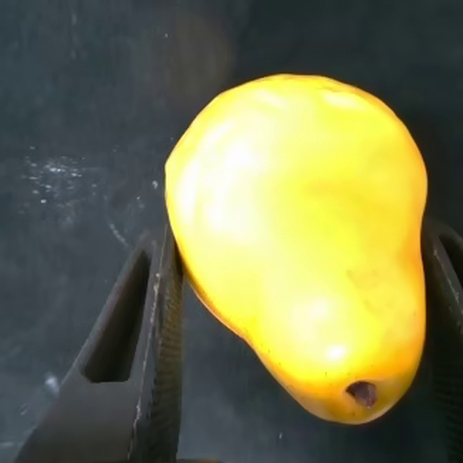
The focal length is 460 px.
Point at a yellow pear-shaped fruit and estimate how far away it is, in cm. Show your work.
Location: (297, 183)
Opposite edges: (178, 246), (419, 251)
Size in the image = sqrt((419 - 178)**2 + (251 - 246)**2) = 241 px
True size ~ 5.0 cm
Depth = focal length * true size / size in the image = 460 * 5.0 / 241 = 9.5 cm
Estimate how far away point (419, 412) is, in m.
0.203
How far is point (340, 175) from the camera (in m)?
0.091
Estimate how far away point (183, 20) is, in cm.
13.5
